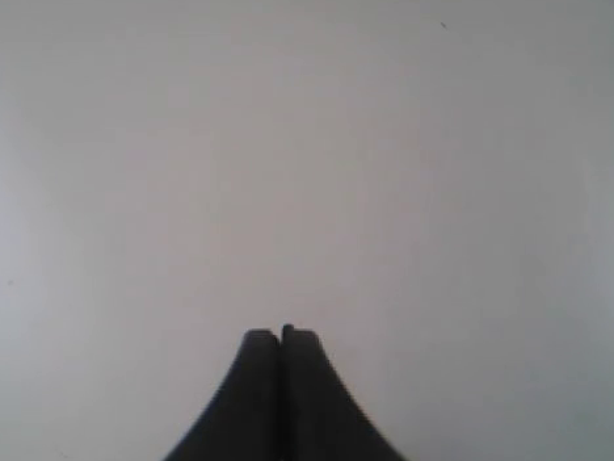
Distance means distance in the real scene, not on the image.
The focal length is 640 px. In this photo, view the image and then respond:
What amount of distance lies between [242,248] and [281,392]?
0.616ft

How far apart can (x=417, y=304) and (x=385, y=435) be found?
0.056 metres

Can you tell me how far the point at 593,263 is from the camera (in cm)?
27.1

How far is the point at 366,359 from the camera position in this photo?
0.243 meters

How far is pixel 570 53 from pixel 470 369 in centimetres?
21.3

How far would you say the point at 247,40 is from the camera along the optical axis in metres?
0.392

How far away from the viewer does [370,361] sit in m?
0.242

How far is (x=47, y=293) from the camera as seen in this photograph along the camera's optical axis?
0.264 metres

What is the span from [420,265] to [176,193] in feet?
0.386

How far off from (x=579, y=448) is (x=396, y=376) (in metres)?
0.061

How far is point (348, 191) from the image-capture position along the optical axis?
0.990ft

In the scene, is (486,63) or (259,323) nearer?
(259,323)

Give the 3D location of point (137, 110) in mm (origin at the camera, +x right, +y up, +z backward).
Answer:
(-93, 65, -346)

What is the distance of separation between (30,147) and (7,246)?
0.221ft

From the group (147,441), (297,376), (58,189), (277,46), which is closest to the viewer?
(297,376)

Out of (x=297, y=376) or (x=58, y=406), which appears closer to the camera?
(x=297, y=376)

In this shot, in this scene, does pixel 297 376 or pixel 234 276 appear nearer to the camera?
pixel 297 376

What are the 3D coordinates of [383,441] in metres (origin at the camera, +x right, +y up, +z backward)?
(0.009, -0.026, -0.083)

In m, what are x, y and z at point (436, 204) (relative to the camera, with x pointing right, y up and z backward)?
(0.058, 0.012, -0.295)

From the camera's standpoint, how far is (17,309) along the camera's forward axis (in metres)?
0.259

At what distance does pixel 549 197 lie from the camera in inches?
11.62

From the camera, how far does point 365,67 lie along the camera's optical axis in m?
0.367

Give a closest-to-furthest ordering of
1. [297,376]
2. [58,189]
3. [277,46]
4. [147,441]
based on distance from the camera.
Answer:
[297,376], [147,441], [58,189], [277,46]
